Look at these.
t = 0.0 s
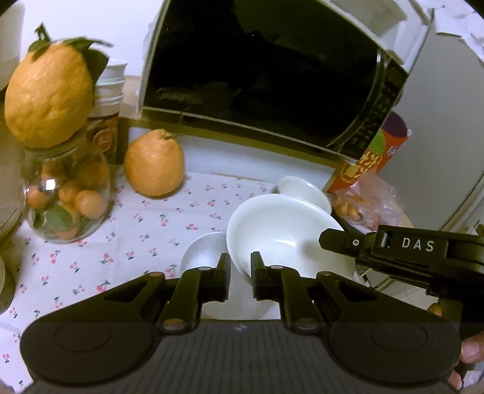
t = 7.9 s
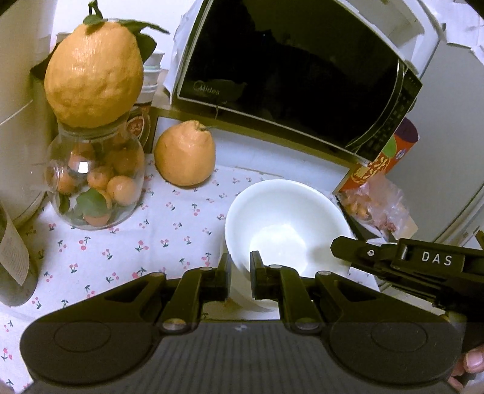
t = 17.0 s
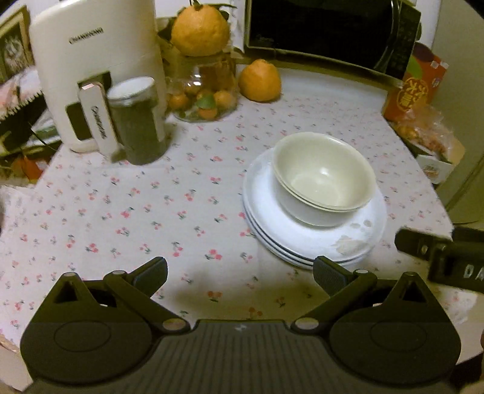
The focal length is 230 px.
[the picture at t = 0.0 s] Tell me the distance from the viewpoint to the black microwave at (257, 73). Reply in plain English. Close to 27.0 cm.
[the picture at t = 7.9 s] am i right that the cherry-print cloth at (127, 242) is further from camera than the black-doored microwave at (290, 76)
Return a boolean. false
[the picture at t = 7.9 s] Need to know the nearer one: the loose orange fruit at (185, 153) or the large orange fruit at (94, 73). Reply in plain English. The large orange fruit.
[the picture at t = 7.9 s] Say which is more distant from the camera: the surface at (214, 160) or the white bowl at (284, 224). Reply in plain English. The surface at (214, 160) sits farther back.
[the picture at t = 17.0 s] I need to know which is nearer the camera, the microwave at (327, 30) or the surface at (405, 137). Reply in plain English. Looks like the microwave at (327, 30).
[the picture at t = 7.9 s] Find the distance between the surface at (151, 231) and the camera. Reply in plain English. Somewhere near 25.7 cm.
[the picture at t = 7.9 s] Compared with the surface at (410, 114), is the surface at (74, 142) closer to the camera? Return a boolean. true
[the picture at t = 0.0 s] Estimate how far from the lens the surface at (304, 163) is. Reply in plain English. Close to 46.9 cm.
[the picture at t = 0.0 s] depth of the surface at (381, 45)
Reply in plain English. About 25.1 cm from the camera.
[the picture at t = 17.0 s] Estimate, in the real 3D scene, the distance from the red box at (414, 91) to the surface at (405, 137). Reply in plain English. About 19.8 cm apart.
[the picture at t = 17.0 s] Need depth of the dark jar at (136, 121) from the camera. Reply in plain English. The camera is 26.0 cm from the dark jar at (136, 121).
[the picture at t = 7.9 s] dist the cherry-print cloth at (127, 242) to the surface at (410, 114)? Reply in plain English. Around 99.5 cm.
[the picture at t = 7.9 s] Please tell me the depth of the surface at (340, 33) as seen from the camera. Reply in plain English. Roughly 23.4 cm.
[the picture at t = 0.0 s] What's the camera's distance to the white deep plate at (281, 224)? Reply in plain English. I'd say 21.7 cm.
